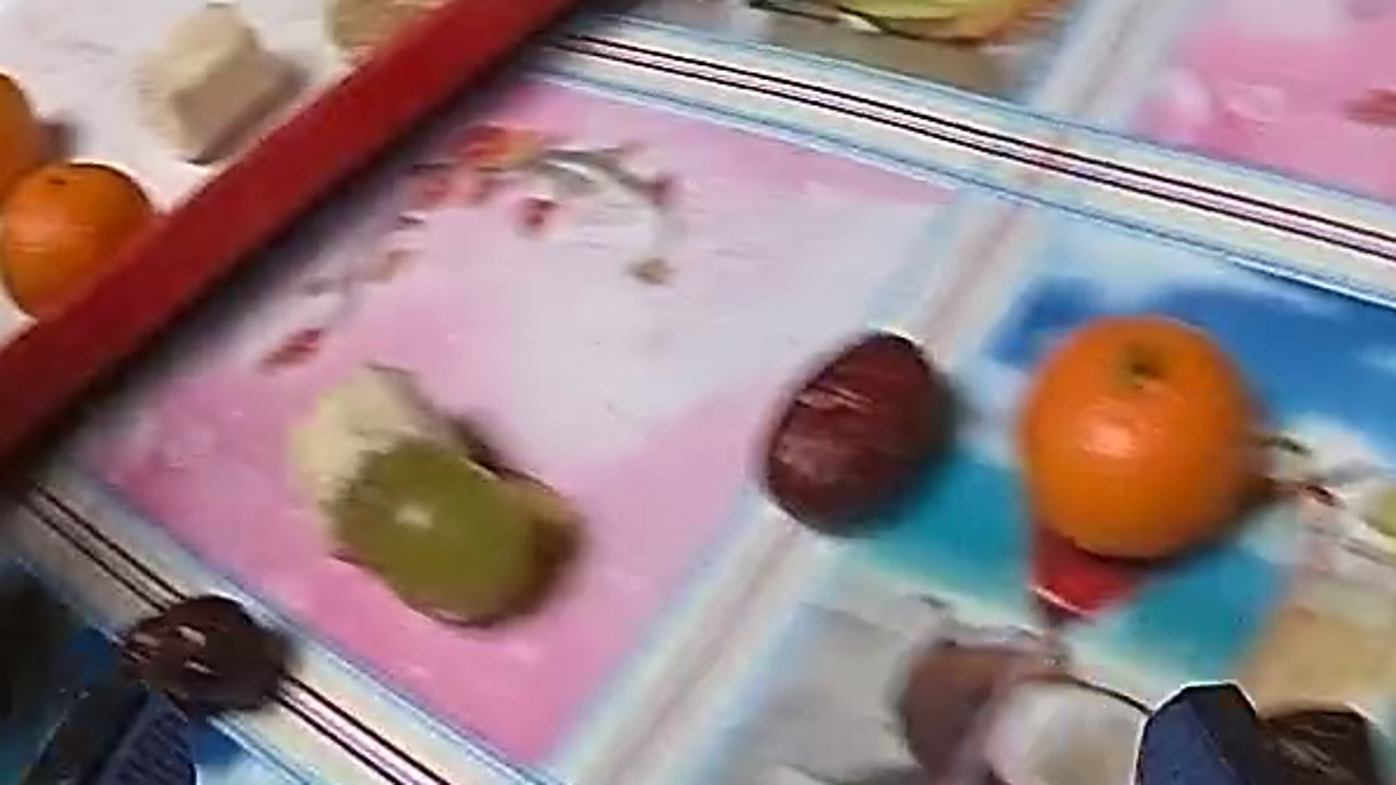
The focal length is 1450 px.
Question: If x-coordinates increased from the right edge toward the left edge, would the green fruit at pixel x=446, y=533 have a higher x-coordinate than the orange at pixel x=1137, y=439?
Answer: Yes.

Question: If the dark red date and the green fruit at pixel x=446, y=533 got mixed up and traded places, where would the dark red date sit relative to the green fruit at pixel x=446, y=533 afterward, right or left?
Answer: Left.

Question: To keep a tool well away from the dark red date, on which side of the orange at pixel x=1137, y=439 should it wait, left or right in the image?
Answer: Right.

